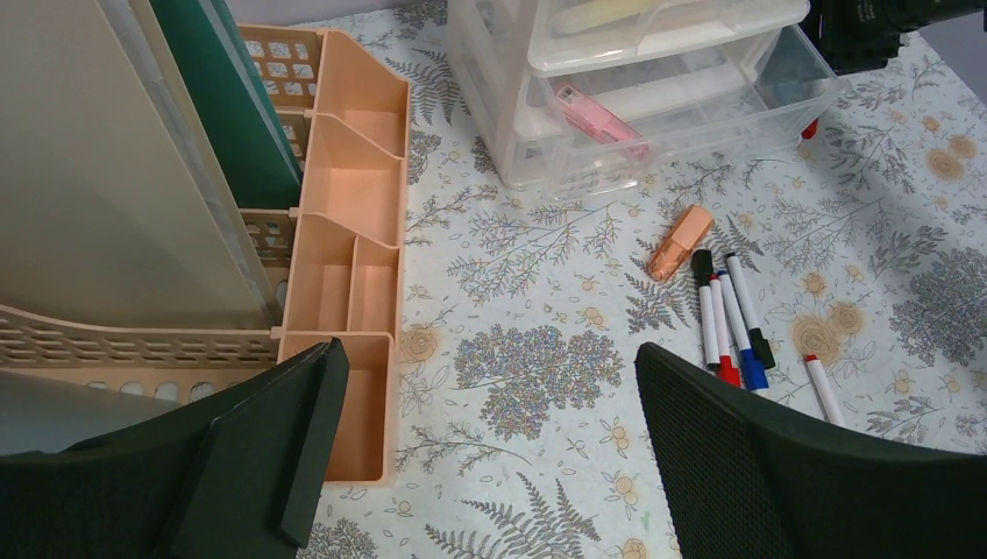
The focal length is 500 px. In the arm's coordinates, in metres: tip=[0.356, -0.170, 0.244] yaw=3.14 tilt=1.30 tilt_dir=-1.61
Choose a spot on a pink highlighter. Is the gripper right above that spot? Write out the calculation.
Pink highlighter: pixel (587, 115)
Where the gripper would land: (455, 445)
Offset right in the image ~ 0.088 m
Offset up in the image ~ 0.227 m
Image right, in the arm's axes = (cos(yaw), sin(yaw)) = (cos(3.14), sin(3.14)) = (-1.000, 0.002)
Image up, in the arm's axes = (-sin(yaw), cos(yaw)) = (-0.002, -1.000)
Move = offset right * image right + offset up * image up = 0.088 * (-1.000, 0.002) + 0.227 * (-0.002, -1.000) = (-0.088, -0.227) m
Goal = tip + move = (0.356, -0.170) + (-0.088, -0.227) = (0.268, -0.397) m
Length of the move = sqrt((-0.088)**2 + (-0.227)**2) = 0.243 m
Lined up (within 0.02 m)? 0.243 >= 0.02, so no
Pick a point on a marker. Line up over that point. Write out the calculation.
Marker: pixel (759, 344)
Where the gripper would land: (455, 445)
Offset right in the image ~ 0.243 m
Offset up in the image ~ 0.079 m
Image right, in the arm's axes = (cos(yaw), sin(yaw)) = (cos(3.14), sin(3.14)) = (-1.000, 0.002)
Image up, in the arm's axes = (-sin(yaw), cos(yaw)) = (-0.002, -1.000)
Move = offset right * image right + offset up * image up = 0.243 * (-1.000, 0.002) + 0.079 * (-0.002, -1.000) = (-0.243, -0.079) m
Goal = tip + move = (0.356, -0.170) + (-0.243, -0.079) = (0.113, -0.249) m
Length of the move = sqrt((-0.243)**2 + (-0.079)**2) = 0.256 m
Lined up before the move (within 0.02 m)? 0.256 >= 0.02, so no
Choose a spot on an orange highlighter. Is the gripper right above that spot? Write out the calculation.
Orange highlighter: pixel (694, 224)
Where the gripper would land: (455, 445)
Offset right in the image ~ 0.204 m
Offset up in the image ~ 0.187 m
Image right, in the arm's axes = (cos(yaw), sin(yaw)) = (cos(3.14), sin(3.14)) = (-1.000, 0.002)
Image up, in the arm's axes = (-sin(yaw), cos(yaw)) = (-0.002, -1.000)
Move = offset right * image right + offset up * image up = 0.204 * (-1.000, 0.002) + 0.187 * (-0.002, -1.000) = (-0.204, -0.187) m
Goal = tip + move = (0.356, -0.170) + (-0.204, -0.187) = (0.152, -0.357) m
Length of the move = sqrt((-0.204)**2 + (-0.187)**2) = 0.277 m
Lined up (within 0.02 m)? 0.277 >= 0.02, so no
